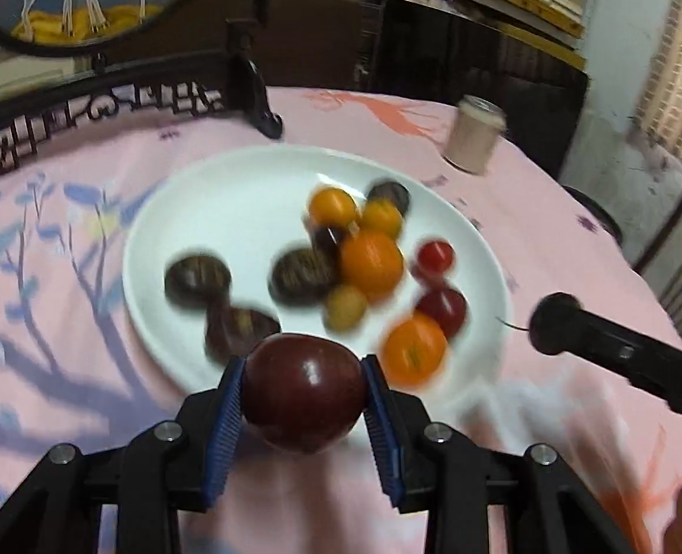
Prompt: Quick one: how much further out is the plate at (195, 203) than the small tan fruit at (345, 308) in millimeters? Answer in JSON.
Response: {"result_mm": 46}

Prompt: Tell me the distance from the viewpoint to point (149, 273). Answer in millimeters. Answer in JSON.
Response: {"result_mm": 193}

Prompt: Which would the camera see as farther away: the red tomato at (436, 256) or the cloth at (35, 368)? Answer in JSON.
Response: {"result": "red tomato"}

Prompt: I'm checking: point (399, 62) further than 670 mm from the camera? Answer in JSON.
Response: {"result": true}

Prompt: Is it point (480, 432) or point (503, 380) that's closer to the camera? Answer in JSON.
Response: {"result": "point (480, 432)"}

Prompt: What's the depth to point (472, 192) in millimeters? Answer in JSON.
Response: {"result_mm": 396}

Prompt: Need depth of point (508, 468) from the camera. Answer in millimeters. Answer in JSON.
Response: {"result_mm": 72}

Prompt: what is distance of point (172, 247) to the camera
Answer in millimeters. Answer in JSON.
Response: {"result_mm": 223}

